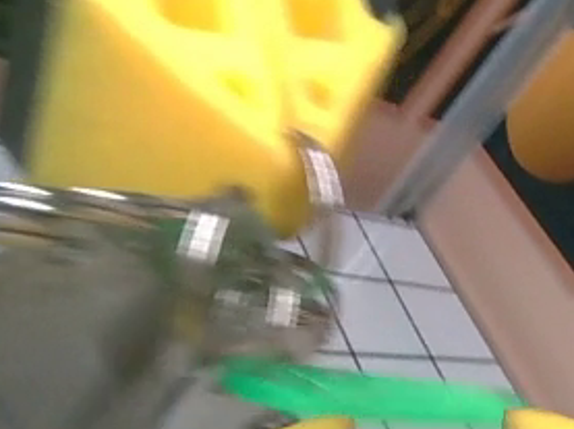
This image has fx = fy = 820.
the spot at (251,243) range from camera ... 10.3 cm
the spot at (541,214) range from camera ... 88.4 cm
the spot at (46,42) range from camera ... 11.4 cm
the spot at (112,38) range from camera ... 10.4 cm
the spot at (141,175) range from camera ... 11.2 cm
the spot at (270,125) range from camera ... 10.4 cm
